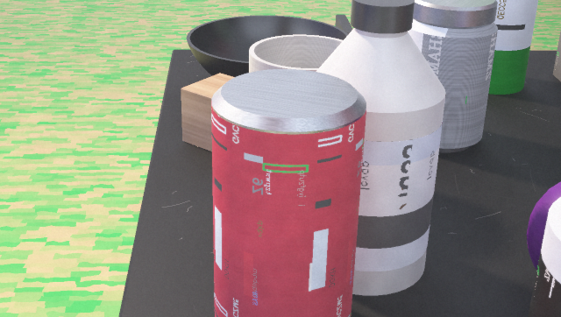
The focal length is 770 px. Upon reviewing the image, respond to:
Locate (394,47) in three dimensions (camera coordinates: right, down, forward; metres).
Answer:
(0.054, -0.052, 0.364)

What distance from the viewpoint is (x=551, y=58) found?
766 millimetres

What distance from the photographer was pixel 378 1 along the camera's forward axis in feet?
1.193

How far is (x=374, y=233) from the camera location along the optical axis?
1.266 ft

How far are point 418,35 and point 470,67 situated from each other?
42 mm

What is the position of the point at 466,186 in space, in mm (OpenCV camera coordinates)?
(124, 19, 514)

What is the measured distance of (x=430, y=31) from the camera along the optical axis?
52.4cm

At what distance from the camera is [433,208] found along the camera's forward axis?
0.486 meters

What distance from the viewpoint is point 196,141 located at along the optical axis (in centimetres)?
55.8

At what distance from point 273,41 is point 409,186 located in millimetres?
173

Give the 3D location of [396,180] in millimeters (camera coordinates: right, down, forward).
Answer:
(56, 11, 374)

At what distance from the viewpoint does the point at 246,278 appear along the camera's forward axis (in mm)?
333

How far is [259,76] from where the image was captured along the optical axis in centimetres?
34.2

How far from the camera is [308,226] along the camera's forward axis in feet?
1.044
